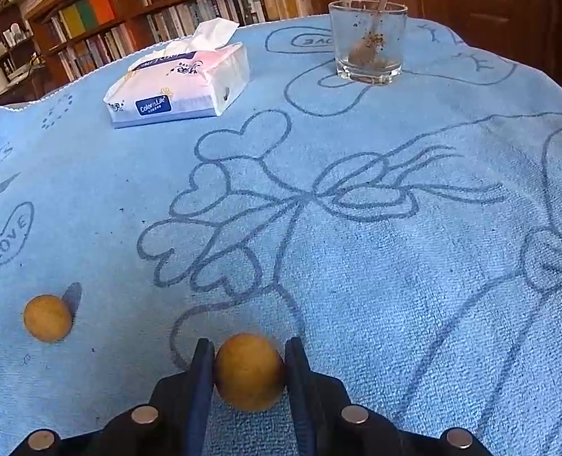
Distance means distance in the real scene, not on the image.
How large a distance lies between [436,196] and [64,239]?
24.5 centimetres

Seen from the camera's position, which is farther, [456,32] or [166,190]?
[456,32]

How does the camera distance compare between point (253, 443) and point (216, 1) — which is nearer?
point (253, 443)

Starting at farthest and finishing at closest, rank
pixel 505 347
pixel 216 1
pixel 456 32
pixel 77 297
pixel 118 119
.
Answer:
pixel 216 1 > pixel 456 32 > pixel 118 119 > pixel 77 297 > pixel 505 347

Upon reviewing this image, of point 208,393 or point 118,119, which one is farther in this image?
point 118,119

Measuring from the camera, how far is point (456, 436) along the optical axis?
0.212 ft

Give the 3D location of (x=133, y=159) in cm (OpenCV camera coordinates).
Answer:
(-12.1, -5.9, 26.7)

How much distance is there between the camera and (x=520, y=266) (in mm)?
140

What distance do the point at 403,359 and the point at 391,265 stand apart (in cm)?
4.7

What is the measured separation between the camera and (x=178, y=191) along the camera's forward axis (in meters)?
0.225

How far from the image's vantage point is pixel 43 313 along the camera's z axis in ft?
0.473

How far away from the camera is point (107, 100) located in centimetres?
30.0

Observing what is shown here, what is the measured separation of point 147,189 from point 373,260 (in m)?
0.162

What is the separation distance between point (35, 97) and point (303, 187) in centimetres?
212.9

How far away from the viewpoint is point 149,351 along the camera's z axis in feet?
0.471

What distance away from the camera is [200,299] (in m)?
0.160

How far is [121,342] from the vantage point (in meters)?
0.149

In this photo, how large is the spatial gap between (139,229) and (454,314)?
18.2 cm

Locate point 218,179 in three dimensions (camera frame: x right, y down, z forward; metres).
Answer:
(-0.040, -0.032, 0.225)

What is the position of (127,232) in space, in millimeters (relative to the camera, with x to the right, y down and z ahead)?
(-96, 2, 205)

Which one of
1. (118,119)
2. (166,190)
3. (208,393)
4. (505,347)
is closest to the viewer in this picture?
(208,393)

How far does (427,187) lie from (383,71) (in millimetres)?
167

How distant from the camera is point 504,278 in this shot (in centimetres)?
13.8
